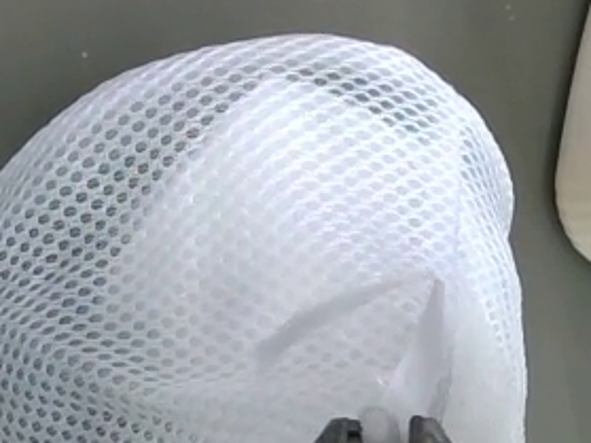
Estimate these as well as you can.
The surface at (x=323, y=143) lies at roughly 7.8 inches from the camera.
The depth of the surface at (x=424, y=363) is 6.7 inches.
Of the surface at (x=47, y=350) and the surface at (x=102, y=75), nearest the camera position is the surface at (x=47, y=350).
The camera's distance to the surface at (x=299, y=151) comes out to 7.7 inches.
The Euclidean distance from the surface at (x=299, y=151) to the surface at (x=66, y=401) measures 3.0 inches.
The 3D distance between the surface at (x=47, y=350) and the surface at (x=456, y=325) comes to 3.6 inches.
